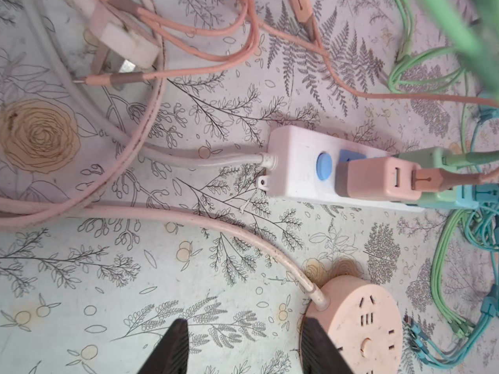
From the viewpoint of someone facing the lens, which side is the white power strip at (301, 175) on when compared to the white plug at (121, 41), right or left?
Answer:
left
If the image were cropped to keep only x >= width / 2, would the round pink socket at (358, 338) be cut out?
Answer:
no
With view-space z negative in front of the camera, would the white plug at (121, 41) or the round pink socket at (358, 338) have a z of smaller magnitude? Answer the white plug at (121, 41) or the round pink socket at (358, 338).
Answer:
the white plug
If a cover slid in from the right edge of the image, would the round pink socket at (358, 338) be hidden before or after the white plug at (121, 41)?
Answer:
before
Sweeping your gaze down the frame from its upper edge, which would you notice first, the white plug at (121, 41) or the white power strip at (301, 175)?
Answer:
the white plug
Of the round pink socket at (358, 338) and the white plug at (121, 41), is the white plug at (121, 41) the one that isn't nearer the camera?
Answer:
no
